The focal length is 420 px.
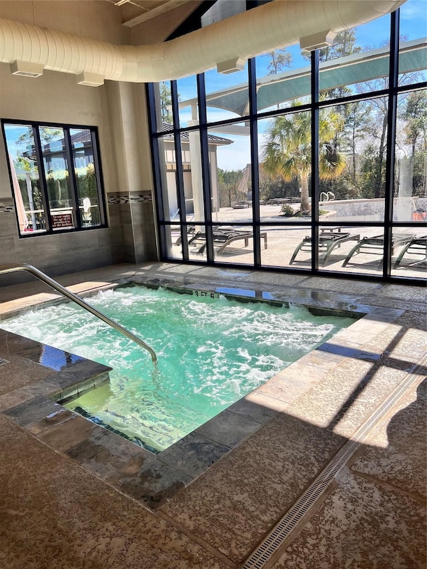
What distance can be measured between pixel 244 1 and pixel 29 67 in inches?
132

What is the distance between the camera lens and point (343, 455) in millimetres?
2092

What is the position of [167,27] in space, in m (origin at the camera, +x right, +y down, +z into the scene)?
(-0.77, -4.29, 7.00)

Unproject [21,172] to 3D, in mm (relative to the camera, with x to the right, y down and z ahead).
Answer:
(-3143, -1830, 6859)

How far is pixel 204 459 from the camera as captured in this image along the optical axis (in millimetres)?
2148

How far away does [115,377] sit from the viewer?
366 cm

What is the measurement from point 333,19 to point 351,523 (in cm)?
427

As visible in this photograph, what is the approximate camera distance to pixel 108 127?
7.91 metres

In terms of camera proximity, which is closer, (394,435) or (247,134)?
(394,435)

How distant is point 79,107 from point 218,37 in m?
3.63

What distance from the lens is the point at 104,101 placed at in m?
7.83

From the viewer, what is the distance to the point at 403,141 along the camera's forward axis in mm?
5270

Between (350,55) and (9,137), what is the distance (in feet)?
17.1

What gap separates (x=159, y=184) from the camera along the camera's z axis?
26.5 feet

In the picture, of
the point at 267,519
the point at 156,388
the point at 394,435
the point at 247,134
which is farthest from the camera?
the point at 247,134

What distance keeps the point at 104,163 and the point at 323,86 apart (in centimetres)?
422

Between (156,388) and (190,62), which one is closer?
(156,388)

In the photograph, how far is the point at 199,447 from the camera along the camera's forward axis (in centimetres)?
226

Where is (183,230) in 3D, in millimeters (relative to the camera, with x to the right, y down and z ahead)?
(-554, -1008, 7836)

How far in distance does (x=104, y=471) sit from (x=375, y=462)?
1323 millimetres

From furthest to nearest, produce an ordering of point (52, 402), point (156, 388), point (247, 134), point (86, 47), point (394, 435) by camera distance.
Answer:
point (247, 134) > point (86, 47) > point (156, 388) > point (52, 402) > point (394, 435)

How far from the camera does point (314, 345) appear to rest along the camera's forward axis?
402 cm
